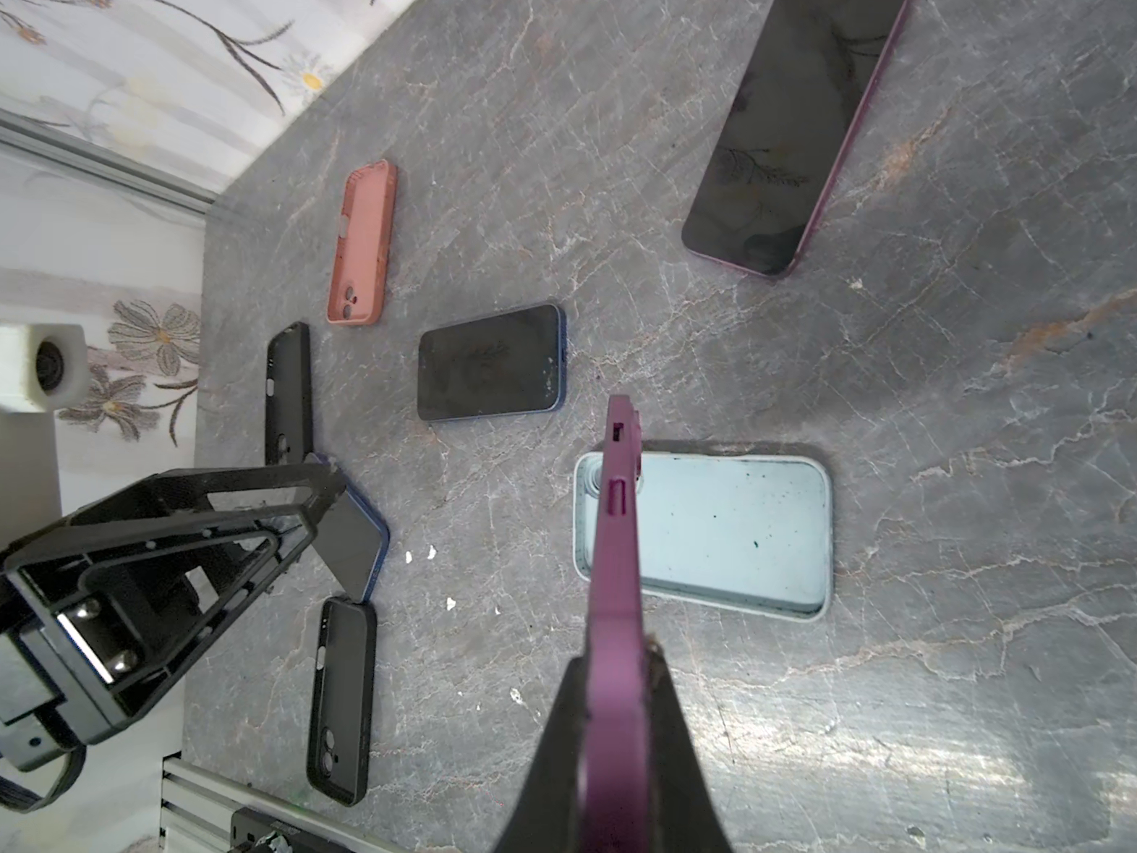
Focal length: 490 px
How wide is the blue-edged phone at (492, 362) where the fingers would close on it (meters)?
Best guess: 0.070 meters.
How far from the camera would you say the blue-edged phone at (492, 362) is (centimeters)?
36.2 centimeters.
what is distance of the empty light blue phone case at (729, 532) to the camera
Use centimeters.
About 26.5 centimeters from the camera.
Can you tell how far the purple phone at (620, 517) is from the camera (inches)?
I'd say 3.6 inches.
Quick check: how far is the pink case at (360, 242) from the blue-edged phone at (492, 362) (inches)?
~9.5 inches
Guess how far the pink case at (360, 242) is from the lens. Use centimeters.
48.9 centimeters, roughly.
